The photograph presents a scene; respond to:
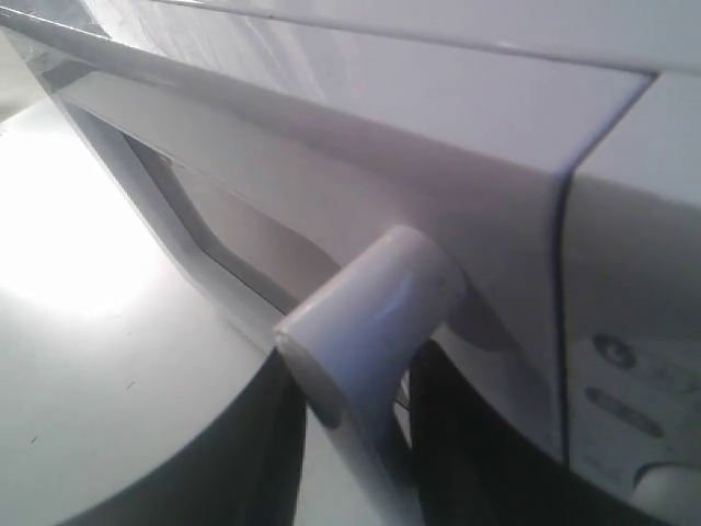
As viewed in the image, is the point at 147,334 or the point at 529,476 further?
the point at 147,334

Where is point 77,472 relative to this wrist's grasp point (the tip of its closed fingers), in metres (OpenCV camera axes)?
(-0.173, 0.111, 0.222)

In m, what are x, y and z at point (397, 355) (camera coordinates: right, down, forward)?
(0.008, 0.020, 0.096)

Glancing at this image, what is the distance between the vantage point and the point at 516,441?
78mm

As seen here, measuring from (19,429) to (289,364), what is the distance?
36.7cm

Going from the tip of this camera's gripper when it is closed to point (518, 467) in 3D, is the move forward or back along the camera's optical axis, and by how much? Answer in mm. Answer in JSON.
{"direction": "back", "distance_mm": 49}

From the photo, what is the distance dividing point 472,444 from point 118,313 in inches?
16.55

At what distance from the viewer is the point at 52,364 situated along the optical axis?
41.9 centimetres

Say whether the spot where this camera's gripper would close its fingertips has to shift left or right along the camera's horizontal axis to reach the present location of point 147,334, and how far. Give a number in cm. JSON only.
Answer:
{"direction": "left", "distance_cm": 15.6}

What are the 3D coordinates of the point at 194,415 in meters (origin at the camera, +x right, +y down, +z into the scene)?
(-0.100, 0.112, 0.351)

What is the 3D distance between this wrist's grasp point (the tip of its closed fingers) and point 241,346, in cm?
27.3

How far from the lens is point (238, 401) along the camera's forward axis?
0.089 m

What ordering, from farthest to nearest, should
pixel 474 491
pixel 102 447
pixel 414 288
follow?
pixel 102 447 > pixel 414 288 > pixel 474 491

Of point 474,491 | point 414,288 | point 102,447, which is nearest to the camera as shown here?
point 474,491

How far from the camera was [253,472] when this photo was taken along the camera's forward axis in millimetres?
70

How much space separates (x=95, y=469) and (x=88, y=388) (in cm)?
7.1

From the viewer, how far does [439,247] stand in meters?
0.106

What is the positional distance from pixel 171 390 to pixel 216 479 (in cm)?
32.9

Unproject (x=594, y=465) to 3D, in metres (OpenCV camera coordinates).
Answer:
(0.052, 0.047, 0.116)

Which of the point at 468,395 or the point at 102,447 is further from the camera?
the point at 102,447

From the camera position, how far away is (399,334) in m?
0.096

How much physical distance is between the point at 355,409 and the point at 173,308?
1.197 ft

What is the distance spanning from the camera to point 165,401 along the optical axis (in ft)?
1.200

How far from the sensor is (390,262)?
0.103 metres

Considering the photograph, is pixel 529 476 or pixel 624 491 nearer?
pixel 529 476

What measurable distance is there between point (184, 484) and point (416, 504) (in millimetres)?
62

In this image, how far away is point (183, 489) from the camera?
0.216ft
